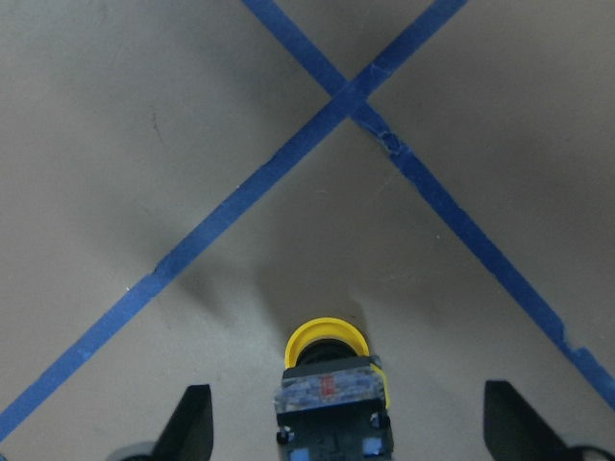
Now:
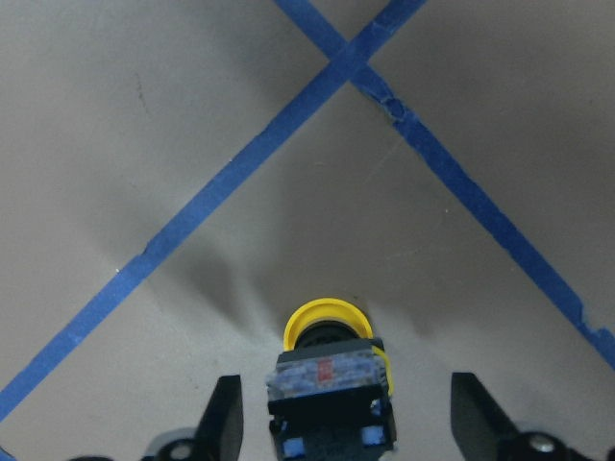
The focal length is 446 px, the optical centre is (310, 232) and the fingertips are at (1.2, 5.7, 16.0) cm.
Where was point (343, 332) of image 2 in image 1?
[342, 350]
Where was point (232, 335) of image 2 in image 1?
[235, 352]
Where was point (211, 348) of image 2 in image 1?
[216, 364]
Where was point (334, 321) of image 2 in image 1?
[333, 339]
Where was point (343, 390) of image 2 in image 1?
[345, 404]
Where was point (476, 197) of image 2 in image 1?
[465, 224]
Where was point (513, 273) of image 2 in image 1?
[500, 295]
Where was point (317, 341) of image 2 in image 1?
[318, 358]
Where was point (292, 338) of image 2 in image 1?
[293, 356]
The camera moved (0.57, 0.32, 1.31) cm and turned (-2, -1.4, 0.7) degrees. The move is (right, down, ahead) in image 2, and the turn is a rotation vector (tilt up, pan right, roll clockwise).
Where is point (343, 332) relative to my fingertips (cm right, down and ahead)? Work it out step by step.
Match in image 1: (342, 350)
Lens distortion: small
Corrected for the turn = (342, 350) rotated by (2, 1.4, -0.7) degrees = (354, 333)
Disparity in x = 354 − 343 = 11 px
Pixels from centre = 354 − 310 = 44 px
Depth = (focal length × move right − pixels from centre × move ahead) / disparity = (446 × 0.57 − 44 × 1.31) / 11 = (254.22 − 57.64) / 11 = 196.58 / 11 = 17.9 cm
Right of the camera = (x − centre x) × depth / focal length = (343 − 310) × 17.9 / 446 = 1.3 cm
Down from the camera = (y − centre y) × depth / focal length = (332 − 232) × 17.9 / 446 = 4.0 cm
Offset = (right, down, depth) − fingertips = (1.3, 4.0, 17.9) − (1.2, 5.7, 16.0) = (0.1, -1.7, 1.9) cm
If I closed now, would that point be between the fingertips? no
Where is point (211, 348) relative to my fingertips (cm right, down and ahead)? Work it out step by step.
Match in image 1: (216, 364)
Lens distortion: small
Corrected for the turn = (216, 364) rotated by (2, 1.4, -0.7) degrees = (230, 348)
Disparity in x = 230 − 211 = 19 px
Pixels from centre = 230 − 310 = -80 px
Depth = (focal length × move right − pixels from centre × move ahead) / disparity = (446 × 0.57 − (-80) × 1.31) / 19 = (254.22 − (-104.8)) / 19 = 359.02 / 19 = 18.9 cm
Right of the camera = (x − centre x) × depth / focal length = (211 − 310) × 18.9 / 446 = -4.2 cm
Down from the camera = (y − centre y) × depth / focal length = (348 − 232) × 18.9 / 446 = 4.9 cm
Offset = (right, down, depth) − fingertips = (-4.2, 4.9, 18.9) − (1.2, 5.7, 16.0) = (-5.4, -0.8, 2.9) cm
If I closed now, would that point be between the fingertips? no
